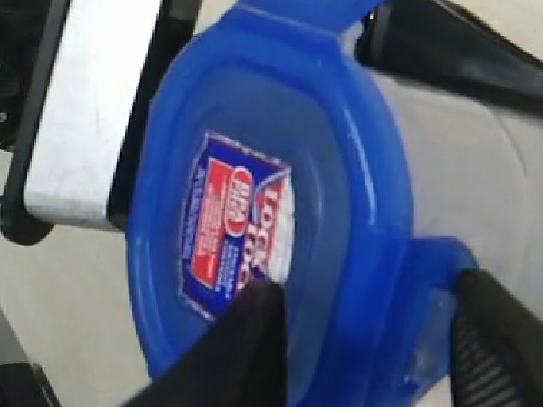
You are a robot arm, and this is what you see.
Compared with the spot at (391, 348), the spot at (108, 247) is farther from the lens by 37.0 centimetres.
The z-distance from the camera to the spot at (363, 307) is 10.7 centimetres.
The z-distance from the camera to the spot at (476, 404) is 10.0 centimetres.
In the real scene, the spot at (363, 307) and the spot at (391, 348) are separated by 0.8 centimetres, point to point.
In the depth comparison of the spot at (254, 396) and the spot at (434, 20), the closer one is the spot at (254, 396).
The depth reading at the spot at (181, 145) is 14.0 centimetres.
